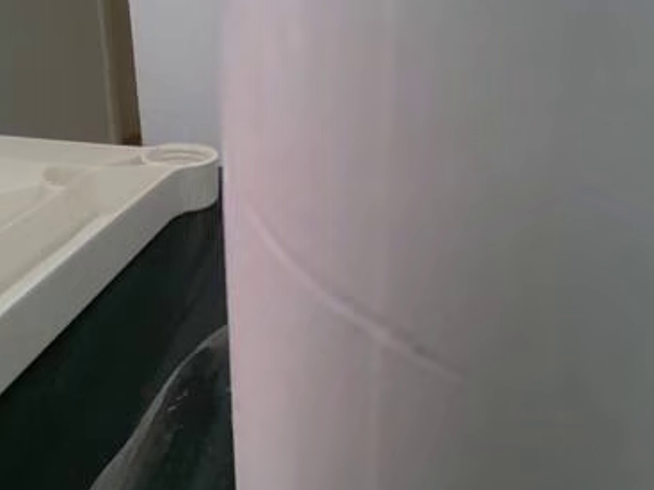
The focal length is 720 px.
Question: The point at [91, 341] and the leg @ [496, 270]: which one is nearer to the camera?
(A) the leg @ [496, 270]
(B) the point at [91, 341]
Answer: A

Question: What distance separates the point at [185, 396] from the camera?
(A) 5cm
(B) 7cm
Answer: B

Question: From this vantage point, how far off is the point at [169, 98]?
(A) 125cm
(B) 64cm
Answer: B

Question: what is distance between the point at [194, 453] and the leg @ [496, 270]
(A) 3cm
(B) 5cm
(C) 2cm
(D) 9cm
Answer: A

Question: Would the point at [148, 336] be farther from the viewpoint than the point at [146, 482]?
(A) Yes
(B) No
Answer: A

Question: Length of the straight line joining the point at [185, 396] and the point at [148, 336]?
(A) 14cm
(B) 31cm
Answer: B

